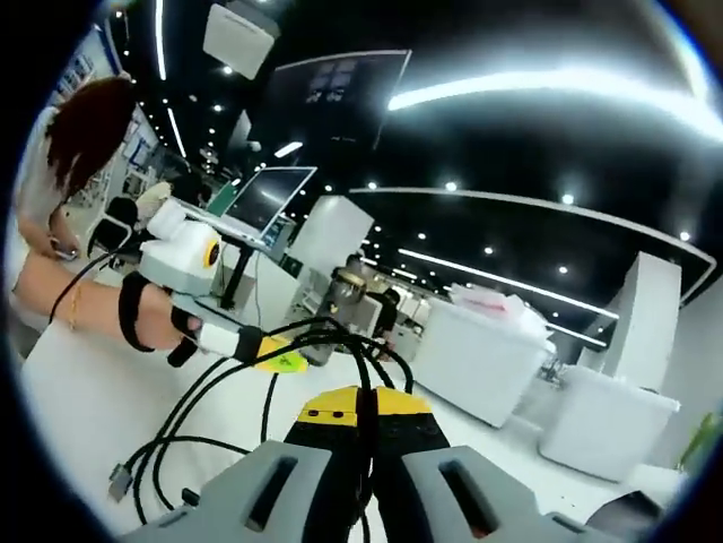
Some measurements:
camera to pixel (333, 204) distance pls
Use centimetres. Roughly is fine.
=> 490
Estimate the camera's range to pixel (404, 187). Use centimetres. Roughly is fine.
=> 374
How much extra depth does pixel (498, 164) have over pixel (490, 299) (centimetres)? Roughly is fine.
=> 167
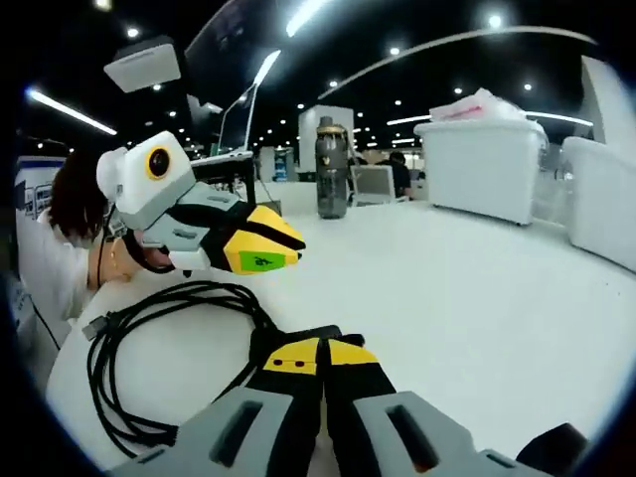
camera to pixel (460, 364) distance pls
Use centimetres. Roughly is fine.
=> 10
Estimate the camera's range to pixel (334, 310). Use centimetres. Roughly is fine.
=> 16
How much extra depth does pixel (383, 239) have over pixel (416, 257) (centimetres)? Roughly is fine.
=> 6
